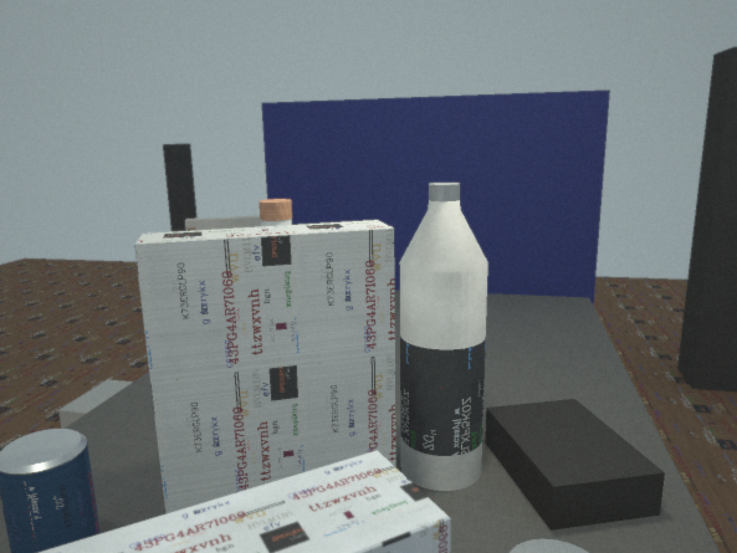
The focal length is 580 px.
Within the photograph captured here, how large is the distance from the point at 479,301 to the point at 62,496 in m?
0.394

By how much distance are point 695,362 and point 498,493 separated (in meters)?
2.358

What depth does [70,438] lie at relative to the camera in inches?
18.73

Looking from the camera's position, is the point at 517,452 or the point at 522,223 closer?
the point at 517,452

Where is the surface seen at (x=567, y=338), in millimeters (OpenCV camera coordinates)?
(353, 111, 1040)

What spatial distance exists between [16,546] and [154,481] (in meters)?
0.181

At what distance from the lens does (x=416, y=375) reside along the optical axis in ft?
1.917

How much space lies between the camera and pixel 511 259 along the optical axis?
4.300 feet

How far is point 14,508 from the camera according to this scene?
44.1 cm

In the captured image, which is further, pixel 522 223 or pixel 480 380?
pixel 522 223

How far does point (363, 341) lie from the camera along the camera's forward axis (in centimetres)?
46.5

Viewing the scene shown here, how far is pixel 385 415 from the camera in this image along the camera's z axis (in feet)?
1.591

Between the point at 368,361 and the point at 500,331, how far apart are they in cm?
66.3

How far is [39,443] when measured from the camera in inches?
18.45

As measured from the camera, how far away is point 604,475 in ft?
1.785

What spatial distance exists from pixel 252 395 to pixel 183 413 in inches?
2.09

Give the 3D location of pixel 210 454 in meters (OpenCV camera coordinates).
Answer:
(-0.123, 0.139, 0.453)

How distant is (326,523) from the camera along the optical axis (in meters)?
0.235

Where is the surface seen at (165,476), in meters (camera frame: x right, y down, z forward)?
(-0.157, 0.155, 0.448)

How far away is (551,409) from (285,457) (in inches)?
13.60
